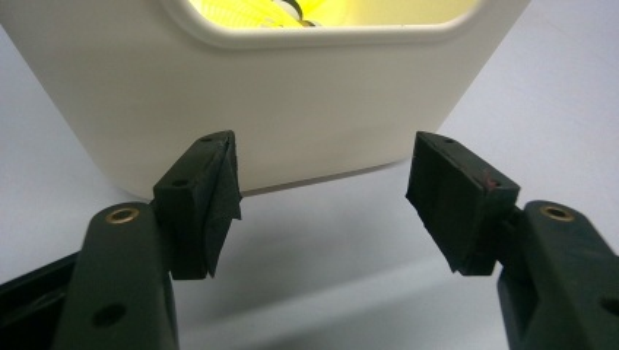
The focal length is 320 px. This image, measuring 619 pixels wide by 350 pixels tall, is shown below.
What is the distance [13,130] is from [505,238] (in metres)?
0.208

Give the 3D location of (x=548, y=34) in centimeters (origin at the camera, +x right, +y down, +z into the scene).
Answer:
(25.0, -14.8, 32.9)

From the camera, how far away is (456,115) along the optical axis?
0.712ft

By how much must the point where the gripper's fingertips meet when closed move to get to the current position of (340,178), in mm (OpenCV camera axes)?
(12, 6, 58)

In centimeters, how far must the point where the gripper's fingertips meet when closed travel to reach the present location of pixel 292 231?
4.8

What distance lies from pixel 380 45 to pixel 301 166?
63mm

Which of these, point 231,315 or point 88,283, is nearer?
point 88,283

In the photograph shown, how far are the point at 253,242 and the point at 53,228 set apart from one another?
0.080 meters

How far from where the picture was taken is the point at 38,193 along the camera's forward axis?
0.135 m

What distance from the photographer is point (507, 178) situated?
0.079 m

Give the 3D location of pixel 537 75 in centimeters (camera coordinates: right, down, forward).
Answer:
(19.8, -8.7, 27.3)

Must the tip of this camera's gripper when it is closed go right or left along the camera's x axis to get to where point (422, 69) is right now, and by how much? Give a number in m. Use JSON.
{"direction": "right", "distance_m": 0.035}

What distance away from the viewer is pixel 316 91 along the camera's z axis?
0.102 meters

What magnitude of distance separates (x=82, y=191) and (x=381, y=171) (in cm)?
14.4

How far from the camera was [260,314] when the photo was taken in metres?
0.121

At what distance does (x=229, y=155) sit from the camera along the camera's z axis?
95 mm

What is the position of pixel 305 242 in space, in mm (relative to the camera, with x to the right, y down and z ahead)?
(-2, 30, 141)

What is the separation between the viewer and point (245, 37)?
77mm

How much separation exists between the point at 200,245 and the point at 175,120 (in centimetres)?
3.8

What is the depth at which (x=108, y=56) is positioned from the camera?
75 mm

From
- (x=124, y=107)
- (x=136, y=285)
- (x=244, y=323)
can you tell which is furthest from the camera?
(x=244, y=323)

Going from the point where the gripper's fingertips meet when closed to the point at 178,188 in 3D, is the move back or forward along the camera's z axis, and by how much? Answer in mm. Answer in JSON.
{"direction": "back", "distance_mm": 35}

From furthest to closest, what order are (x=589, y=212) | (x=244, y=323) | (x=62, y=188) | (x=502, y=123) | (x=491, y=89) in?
(x=491, y=89) → (x=502, y=123) → (x=589, y=212) → (x=62, y=188) → (x=244, y=323)

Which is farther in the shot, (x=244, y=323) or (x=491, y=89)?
(x=491, y=89)

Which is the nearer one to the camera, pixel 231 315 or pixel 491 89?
pixel 231 315

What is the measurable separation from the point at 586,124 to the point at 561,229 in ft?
0.778

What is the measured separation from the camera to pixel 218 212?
8.6cm
